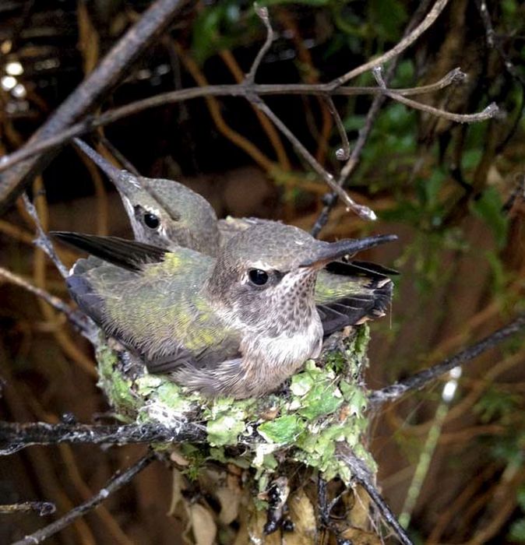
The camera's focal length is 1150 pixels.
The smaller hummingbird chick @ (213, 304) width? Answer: About 2.5 cm.
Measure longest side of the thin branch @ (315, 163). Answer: About 2.3 cm.
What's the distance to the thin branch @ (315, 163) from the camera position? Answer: About 15.5 cm.
